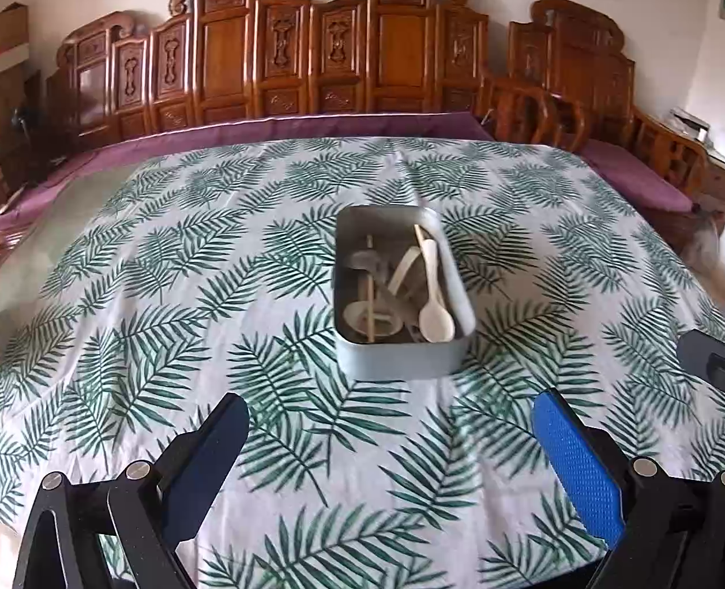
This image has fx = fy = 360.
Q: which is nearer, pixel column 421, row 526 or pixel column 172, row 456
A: pixel column 172, row 456
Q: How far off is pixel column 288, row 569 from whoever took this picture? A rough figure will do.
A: Roughly 19 centimetres from the viewpoint.
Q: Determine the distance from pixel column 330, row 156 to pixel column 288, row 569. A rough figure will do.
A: I get 66 centimetres.
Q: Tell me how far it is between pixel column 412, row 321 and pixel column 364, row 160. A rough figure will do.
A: Looks like 41 centimetres.
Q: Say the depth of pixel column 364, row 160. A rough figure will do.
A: Roughly 64 centimetres from the viewpoint.
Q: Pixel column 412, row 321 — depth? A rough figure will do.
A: 34 centimetres, roughly.
